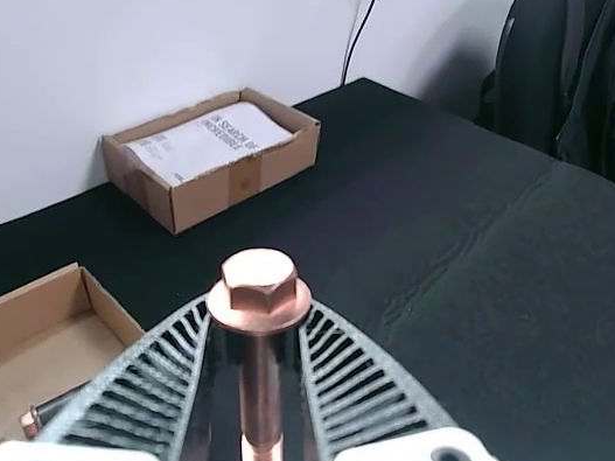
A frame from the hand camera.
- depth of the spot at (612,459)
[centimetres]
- 35.4cm.
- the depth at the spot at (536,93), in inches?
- 29.6in.
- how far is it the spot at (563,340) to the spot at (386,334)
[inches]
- 5.7in.
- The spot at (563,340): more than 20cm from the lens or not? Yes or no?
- Yes.
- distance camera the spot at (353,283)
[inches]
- 17.0in.
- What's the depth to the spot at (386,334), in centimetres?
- 39.8cm.
